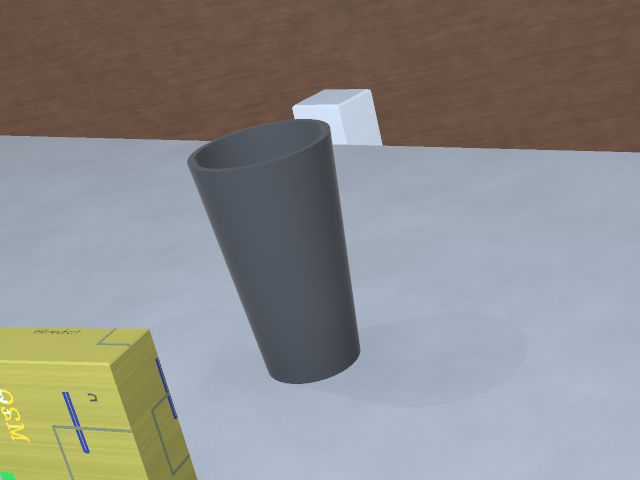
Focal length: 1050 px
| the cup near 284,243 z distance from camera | 457 mm |
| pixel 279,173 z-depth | 443 mm |
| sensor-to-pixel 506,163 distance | 706 mm |
